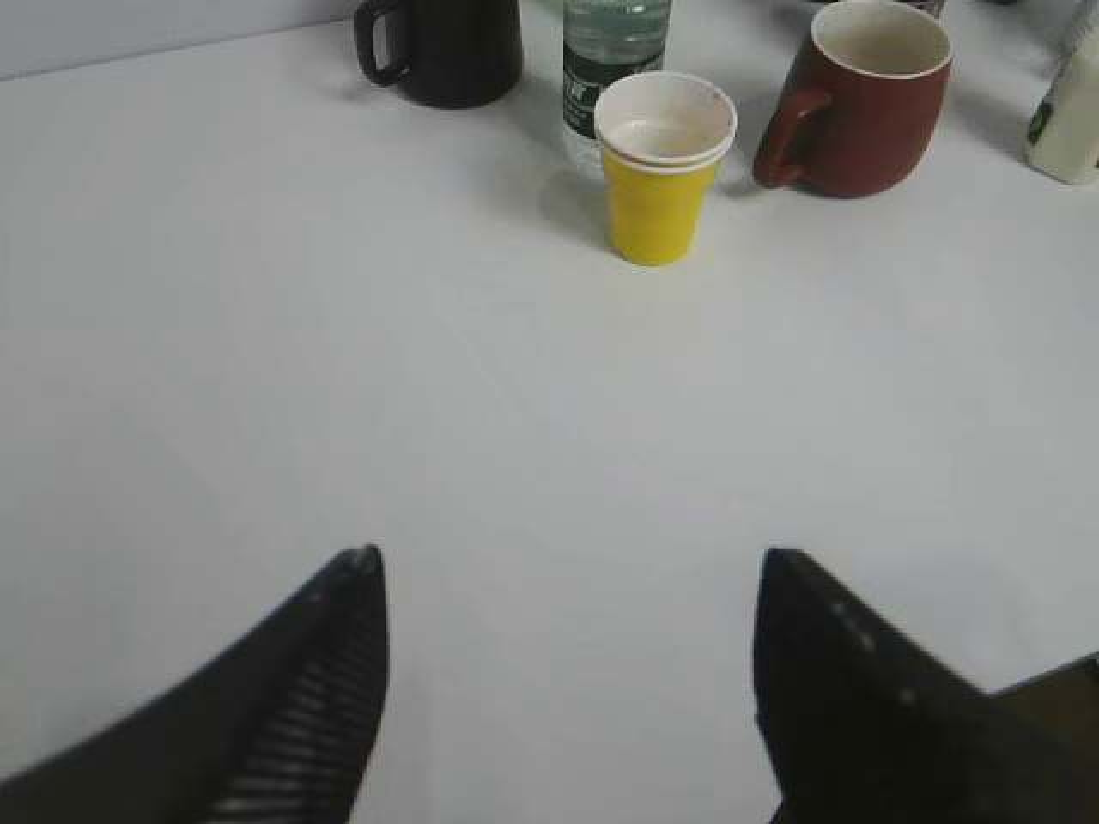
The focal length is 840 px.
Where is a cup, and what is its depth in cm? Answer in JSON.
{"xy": [861, 103], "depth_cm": 46.0}
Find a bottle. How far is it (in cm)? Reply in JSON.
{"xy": [612, 35], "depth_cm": 45.8}
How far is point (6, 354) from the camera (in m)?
0.429
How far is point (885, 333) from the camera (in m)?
0.445
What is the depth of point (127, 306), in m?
0.450
